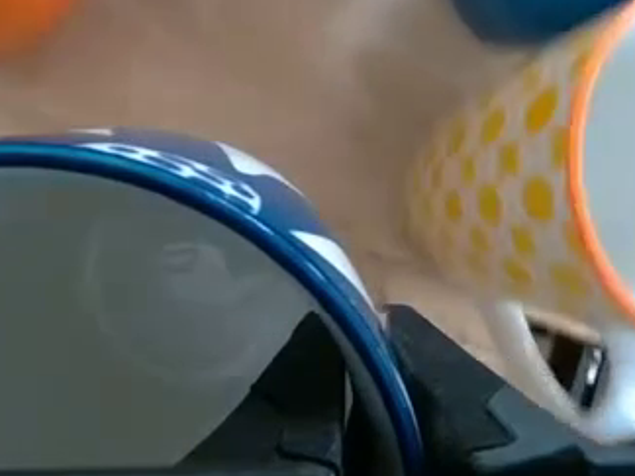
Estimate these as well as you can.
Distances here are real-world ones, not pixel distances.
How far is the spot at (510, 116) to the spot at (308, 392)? Estimated: 12.3 centimeters.
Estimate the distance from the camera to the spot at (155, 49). Close to 21.4 centimeters.
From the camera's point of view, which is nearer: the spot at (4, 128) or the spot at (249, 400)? The closer one is the spot at (249, 400).
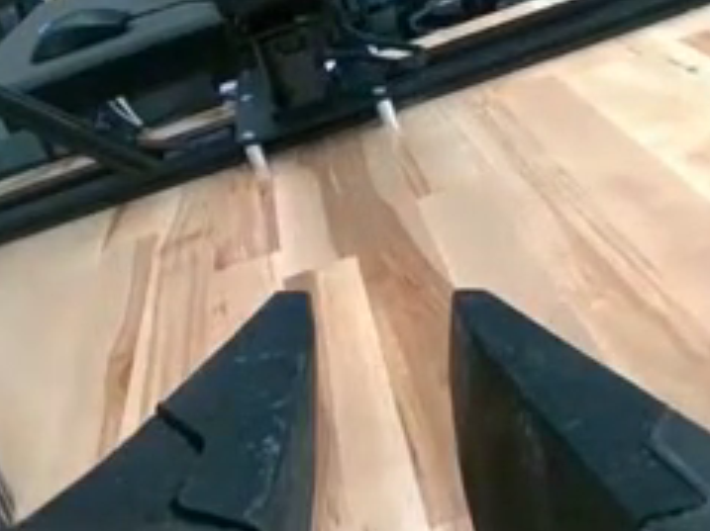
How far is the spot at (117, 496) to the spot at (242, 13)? Estimated: 66.7 centimeters.
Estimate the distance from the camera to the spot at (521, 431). Close to 8.4 centimeters.
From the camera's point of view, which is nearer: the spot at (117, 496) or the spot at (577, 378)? The closer one is the spot at (117, 496).
